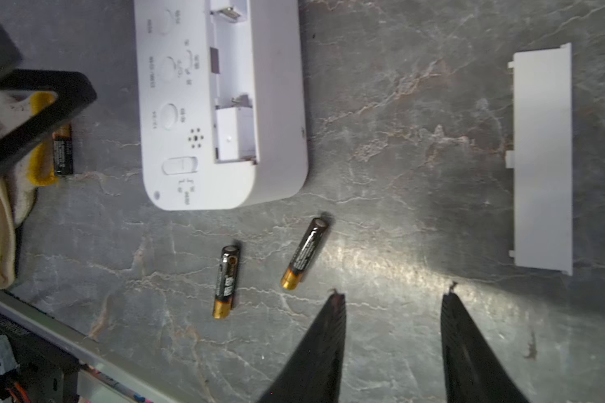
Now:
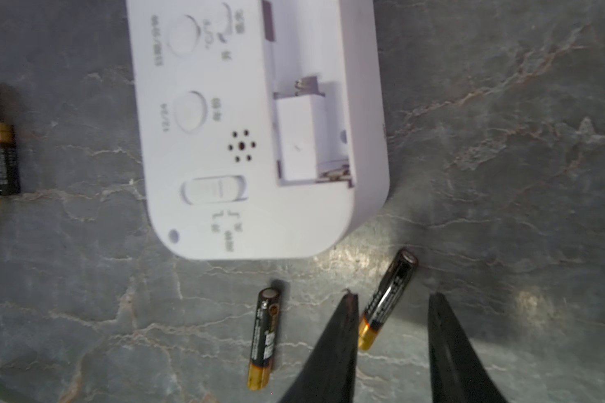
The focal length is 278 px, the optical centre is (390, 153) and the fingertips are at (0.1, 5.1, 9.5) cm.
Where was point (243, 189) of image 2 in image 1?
[195, 165]
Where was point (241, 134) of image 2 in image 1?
[195, 131]
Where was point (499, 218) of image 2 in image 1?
[382, 196]
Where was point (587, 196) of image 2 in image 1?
[439, 181]
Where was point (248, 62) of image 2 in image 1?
[200, 86]
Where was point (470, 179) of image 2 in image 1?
[364, 168]
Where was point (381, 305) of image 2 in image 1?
[299, 256]
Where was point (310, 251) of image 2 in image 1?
[232, 205]
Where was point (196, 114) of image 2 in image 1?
[171, 118]
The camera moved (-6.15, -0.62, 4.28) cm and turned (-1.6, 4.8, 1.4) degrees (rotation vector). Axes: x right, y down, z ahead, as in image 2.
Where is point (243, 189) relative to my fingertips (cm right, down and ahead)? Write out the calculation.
Same point in image 1: (195, 165)
Lens distortion: small
Without the rotation = (195, 165) rotated by (1.6, -4.8, -1.4) degrees = (159, 163)
Shift in x = 159 - 243 = -84 px
Pixels from centre = 159 - 390 = -231 px
Depth = (focal length × move right - pixels from centre × move ahead) / shift = (278 × (-6.15) - (-231) × 4.28) / (-84) = (-1709.7 - (-988.68)) / (-84) = -721.02 / (-84) = 8.6 cm
Right of the camera = (x - centre x) × depth / focal length = (243 - 390) × 8.6 / 278 = -4.5 cm
Down from the camera = (y - centre y) × depth / focal length = (189 - 153) × 8.6 / 278 = 1.1 cm
From the fingertips = (right, down, depth) - fingertips = (-4.5, 1.1, 8.6) - (0.1, 5.1, 9.5) = (-4.6, -4.0, -0.9) cm
Would the fingertips close on that exact spot? no
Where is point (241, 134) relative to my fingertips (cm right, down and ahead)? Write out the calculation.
Same point in image 1: (195, 131)
Lens distortion: small
Without the rotation = (195, 131) rotated by (1.6, -4.8, -1.4) degrees = (157, 127)
Shift in x = 157 - 241 = -84 px
Pixels from centre = 157 - 390 = -233 px
Depth = (focal length × move right - pixels from centre × move ahead) / shift = (278 × (-6.15) - (-233) × 4.28) / (-84) = (-1709.7 - (-997.24)) / (-84) = -712.46 / (-84) = 8.5 cm
Right of the camera = (x - centre x) × depth / focal length = (241 - 390) × 8.5 / 278 = -4.6 cm
Down from the camera = (y - centre y) × depth / focal length = (134 - 153) × 8.5 / 278 = -0.6 cm
From the fingertips = (right, down, depth) - fingertips = (-4.6, -0.6, 8.5) - (0.1, 5.1, 9.5) = (-4.7, -5.7, -1.0) cm
Would the fingertips close on that exact spot? no
